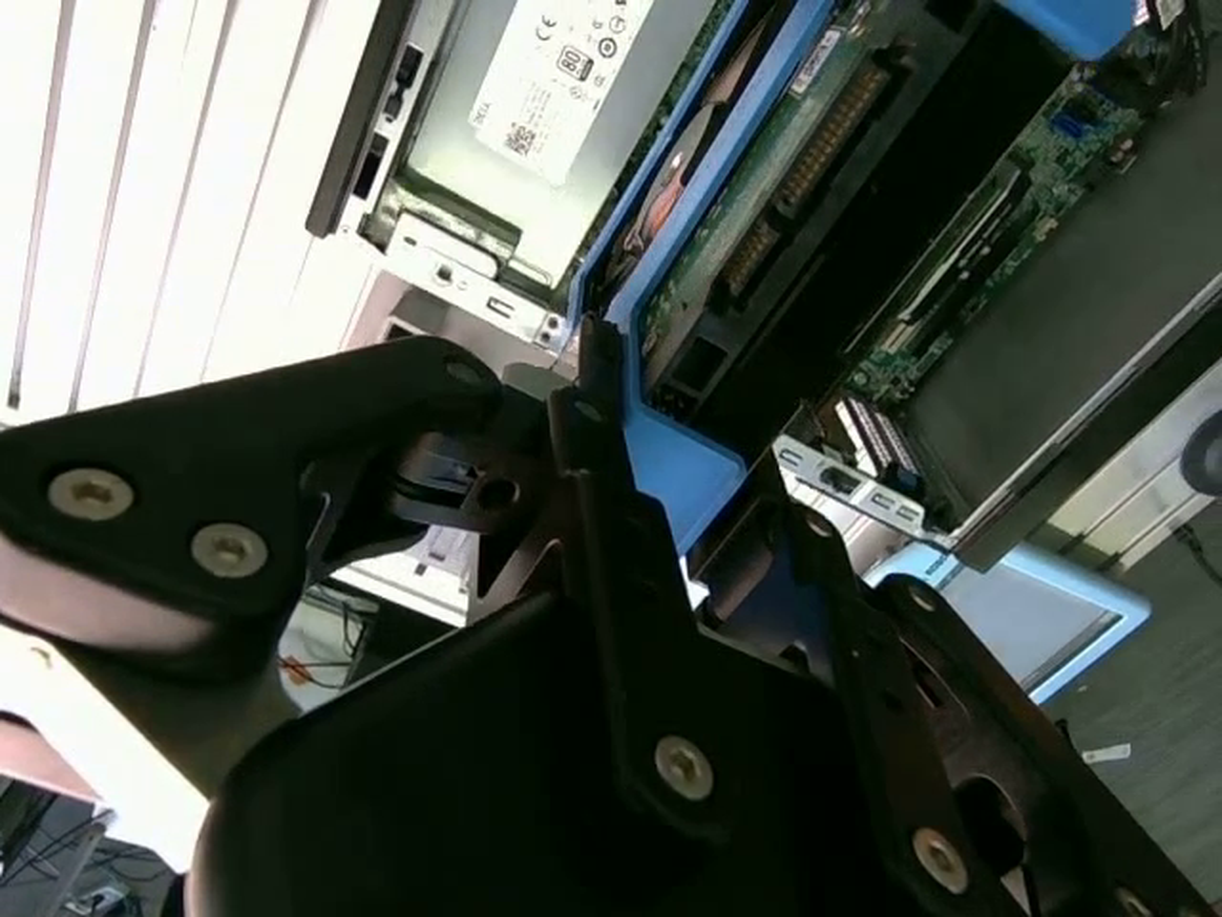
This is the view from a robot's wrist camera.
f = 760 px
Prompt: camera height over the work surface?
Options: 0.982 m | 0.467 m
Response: 0.467 m

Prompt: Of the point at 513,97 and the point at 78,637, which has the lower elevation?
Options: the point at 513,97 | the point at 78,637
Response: the point at 513,97

